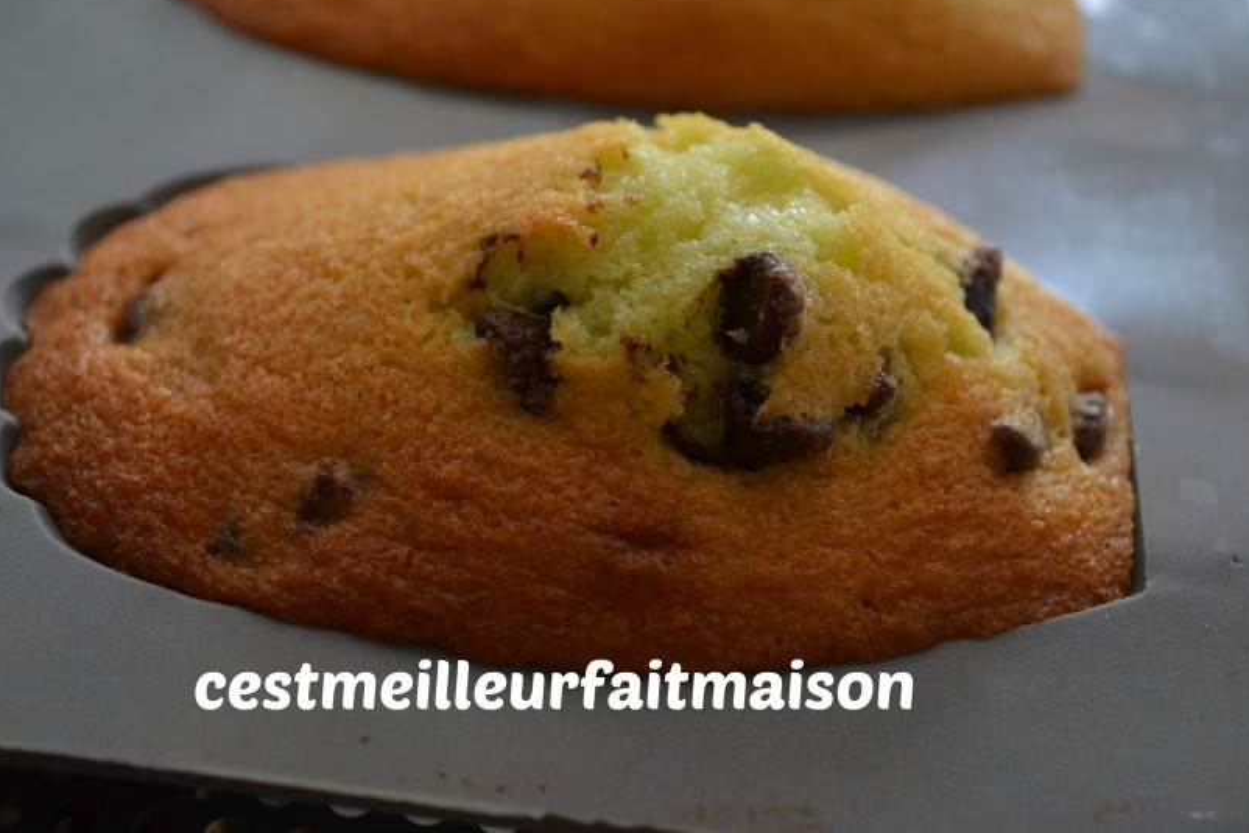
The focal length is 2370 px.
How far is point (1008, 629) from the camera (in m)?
0.16
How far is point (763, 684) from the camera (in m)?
0.15
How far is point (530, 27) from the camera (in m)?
0.20
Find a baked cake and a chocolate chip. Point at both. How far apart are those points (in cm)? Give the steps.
Baked cake: at (586, 402), depth ≈ 15.6 cm
Chocolate chip: at (757, 309), depth ≈ 15.3 cm
Difference in the image plane ≈ 1.3 cm
Depth difference = 15.6 - 15.3 = 0.3 cm
Distance = √(difference in the image plane² + depth difference²) = √(1.3² + 0.3²) = 1.3 cm
